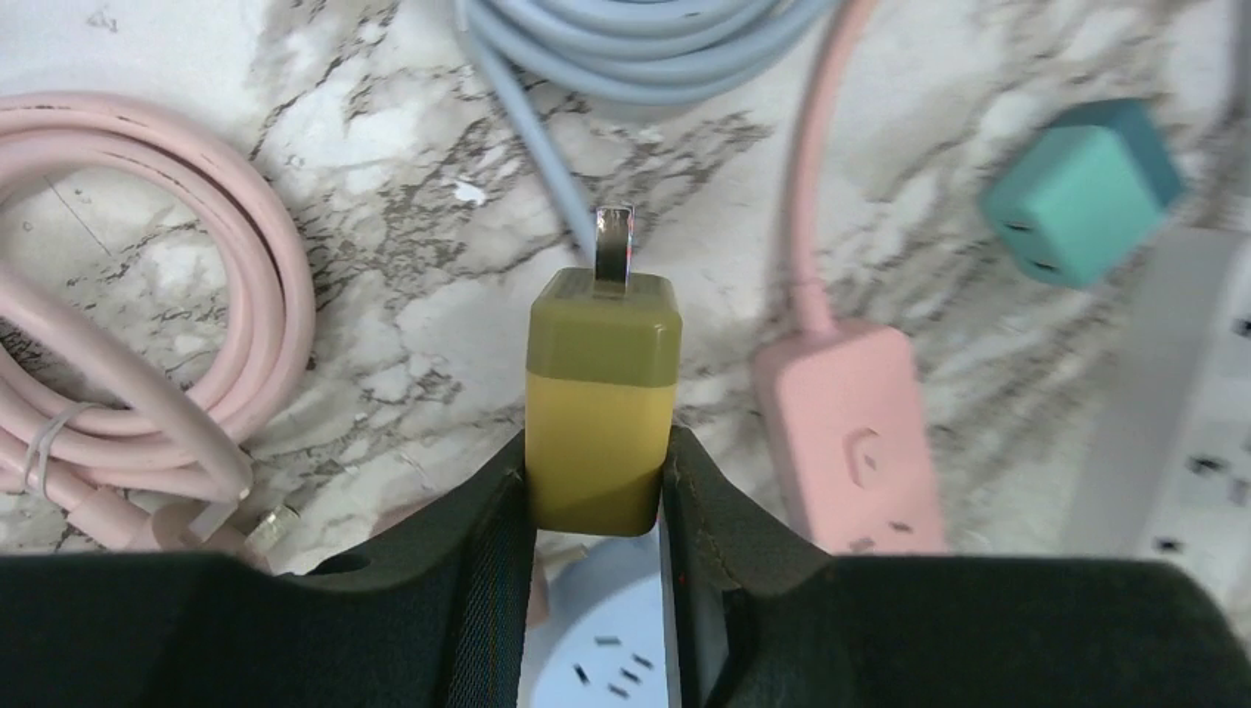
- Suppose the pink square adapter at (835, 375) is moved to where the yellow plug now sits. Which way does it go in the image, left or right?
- left
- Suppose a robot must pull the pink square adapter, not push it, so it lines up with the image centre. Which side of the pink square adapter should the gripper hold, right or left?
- left
